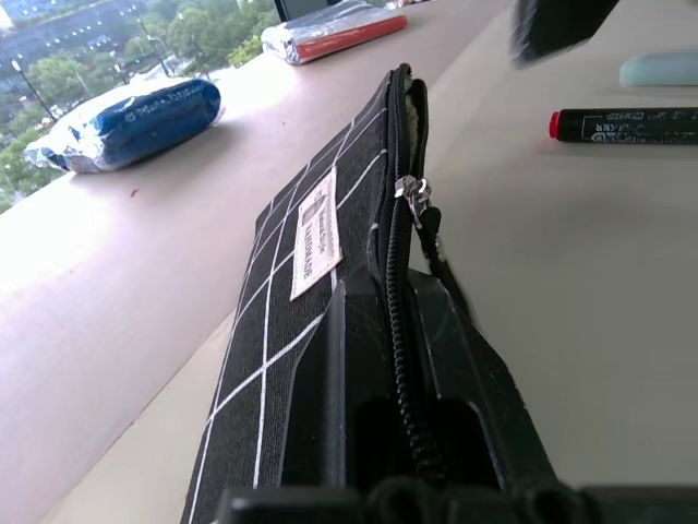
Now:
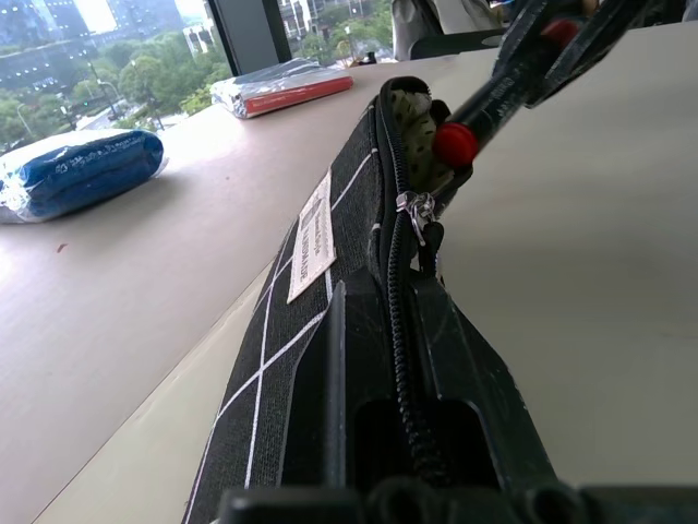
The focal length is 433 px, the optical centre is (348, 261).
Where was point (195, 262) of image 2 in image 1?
[260, 202]
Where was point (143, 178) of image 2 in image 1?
[203, 126]
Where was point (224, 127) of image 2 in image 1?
[276, 73]
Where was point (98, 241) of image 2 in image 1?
[167, 186]
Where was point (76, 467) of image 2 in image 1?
[170, 376]
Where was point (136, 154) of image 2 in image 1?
[196, 102]
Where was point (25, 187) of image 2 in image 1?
[99, 136]
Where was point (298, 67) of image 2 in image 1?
[349, 8]
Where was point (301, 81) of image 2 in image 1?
[353, 23]
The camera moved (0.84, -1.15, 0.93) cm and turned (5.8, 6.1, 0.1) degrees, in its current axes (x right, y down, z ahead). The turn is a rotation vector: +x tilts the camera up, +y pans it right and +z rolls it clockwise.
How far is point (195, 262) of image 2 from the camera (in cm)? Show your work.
Match in image 1: (260, 202)
Lens distortion: small
With the camera's turn undone = (260, 202) rotated by (-5.8, -6.1, -0.1) degrees = (212, 245)
Shift in x = 212 - 195 = 17 px
Pixels from centre = 212 - 348 = -136 px
Depth = (focal length * move right - pixels from centre * move ahead) / shift = (433 * 0.84 - (-136) * 0.93) / 17 = (363.72 - (-126.48)) / 17 = 490.2 / 17 = 28.8 cm
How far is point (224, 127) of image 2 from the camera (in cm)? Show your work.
Match in image 1: (276, 73)
Lens distortion: small
With the camera's turn undone = (276, 73) rotated by (-5.8, -6.1, -0.1) degrees = (231, 120)
Shift in x = 231 - 224 = 7 px, too small to triangulate
Estimated depth: about 57.1 cm
